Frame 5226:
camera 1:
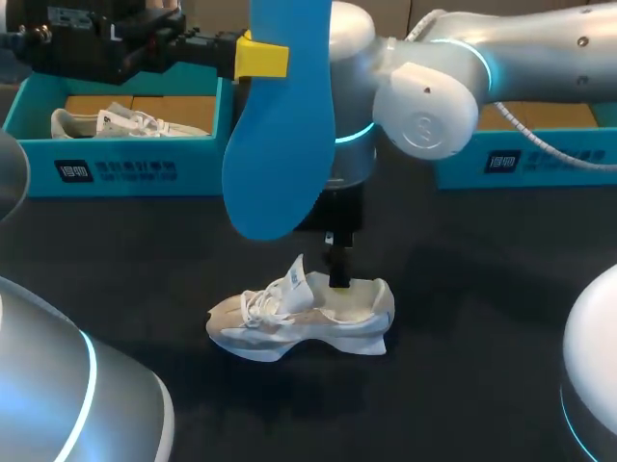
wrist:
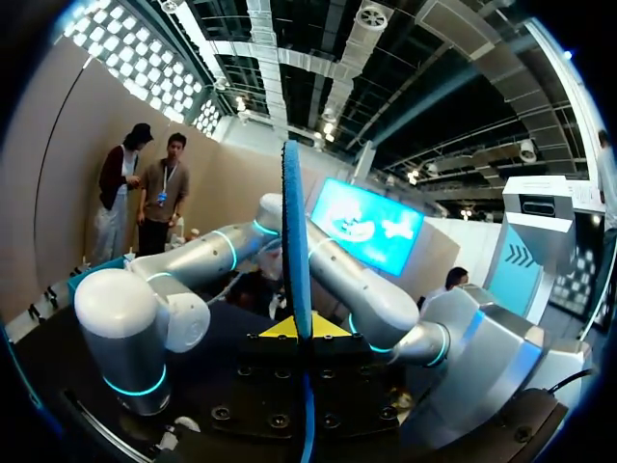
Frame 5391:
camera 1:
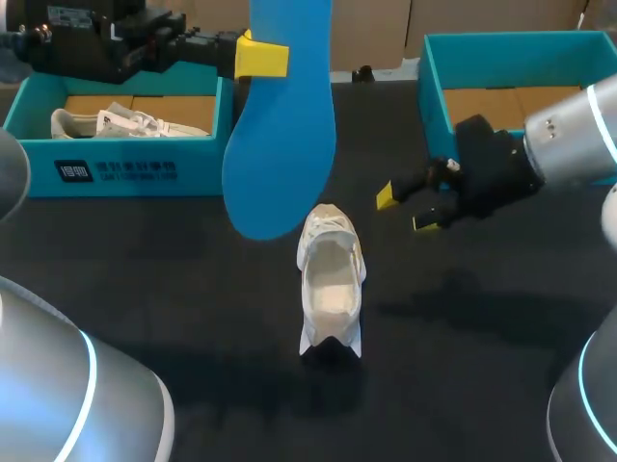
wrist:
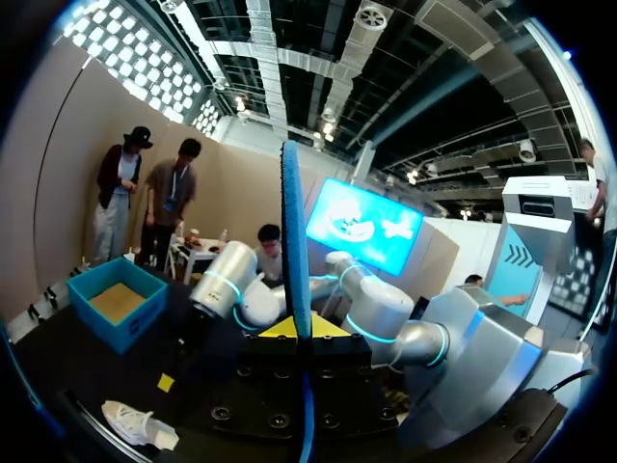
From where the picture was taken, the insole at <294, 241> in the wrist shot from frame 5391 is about 9 centimetres away.
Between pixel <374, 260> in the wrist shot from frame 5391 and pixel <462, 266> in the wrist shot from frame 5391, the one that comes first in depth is pixel <374, 260> in the wrist shot from frame 5391.
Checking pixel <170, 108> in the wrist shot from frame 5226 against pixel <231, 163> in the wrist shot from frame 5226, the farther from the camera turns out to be pixel <170, 108> in the wrist shot from frame 5226.
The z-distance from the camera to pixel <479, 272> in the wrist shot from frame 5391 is 203 centimetres.
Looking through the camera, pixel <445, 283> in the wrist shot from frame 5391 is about 244 centimetres away.
